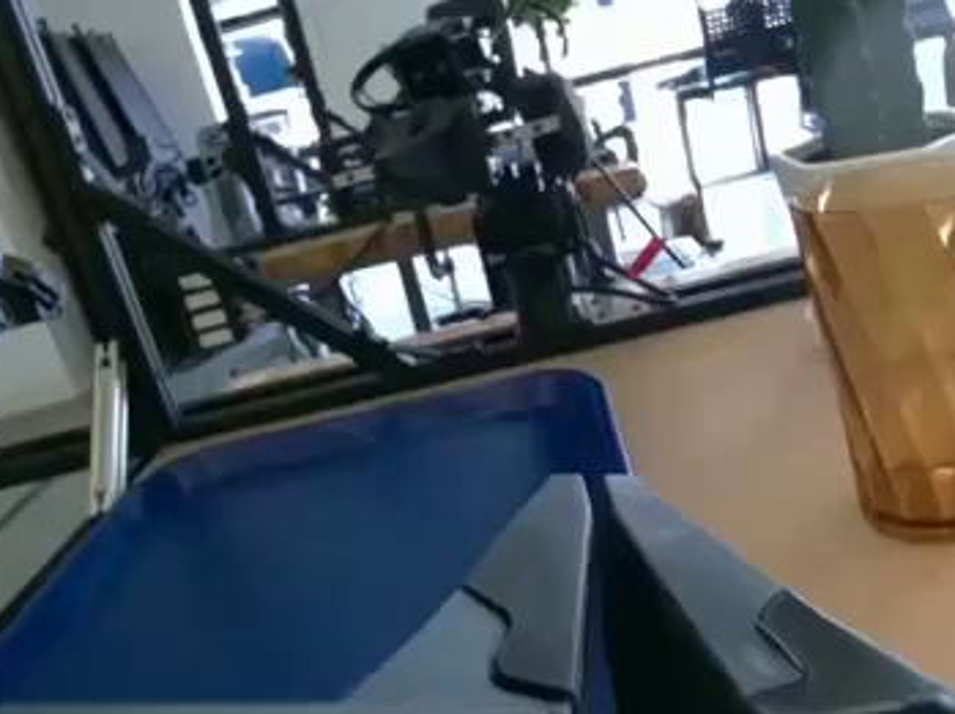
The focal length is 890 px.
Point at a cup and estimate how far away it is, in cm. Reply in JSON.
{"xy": [901, 222], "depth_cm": 37.1}
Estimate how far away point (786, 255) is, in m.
0.852
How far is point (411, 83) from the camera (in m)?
0.606
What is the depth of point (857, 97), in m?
0.598
